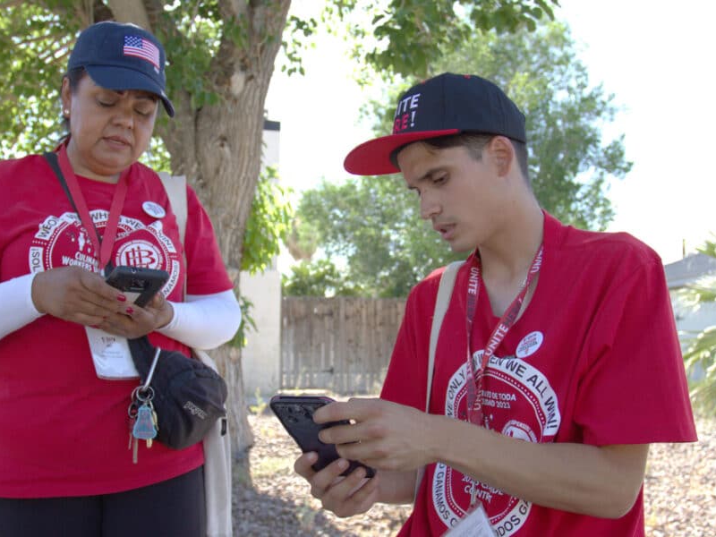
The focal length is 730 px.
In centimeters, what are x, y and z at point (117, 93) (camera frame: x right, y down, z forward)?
(-76, -55, 228)

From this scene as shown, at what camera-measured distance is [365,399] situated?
1371mm

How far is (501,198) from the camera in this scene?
1.79 metres

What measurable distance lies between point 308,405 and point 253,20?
14.1 feet

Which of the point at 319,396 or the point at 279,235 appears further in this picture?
the point at 279,235

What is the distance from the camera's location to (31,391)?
6.55 ft

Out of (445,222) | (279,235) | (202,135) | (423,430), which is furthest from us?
(279,235)

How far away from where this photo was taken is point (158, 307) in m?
2.09

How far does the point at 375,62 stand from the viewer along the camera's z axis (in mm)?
6184

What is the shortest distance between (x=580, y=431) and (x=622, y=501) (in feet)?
0.52

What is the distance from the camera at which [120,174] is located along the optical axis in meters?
2.38

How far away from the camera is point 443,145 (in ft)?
5.74

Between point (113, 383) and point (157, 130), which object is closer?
point (113, 383)

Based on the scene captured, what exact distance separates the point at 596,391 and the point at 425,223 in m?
16.4

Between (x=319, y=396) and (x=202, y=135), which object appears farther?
(x=202, y=135)

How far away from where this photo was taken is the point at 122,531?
6.56 ft

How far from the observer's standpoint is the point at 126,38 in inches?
89.8

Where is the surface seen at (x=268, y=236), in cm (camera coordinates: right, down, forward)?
(-79, -28, 645)

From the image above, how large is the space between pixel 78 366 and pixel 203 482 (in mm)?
537

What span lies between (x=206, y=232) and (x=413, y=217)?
1634 cm

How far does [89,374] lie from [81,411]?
10 cm

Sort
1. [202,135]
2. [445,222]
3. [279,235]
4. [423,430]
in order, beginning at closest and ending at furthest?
1. [423,430]
2. [445,222]
3. [202,135]
4. [279,235]

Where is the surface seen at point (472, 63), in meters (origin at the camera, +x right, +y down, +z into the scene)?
(2.92, -5.26, 18.69)
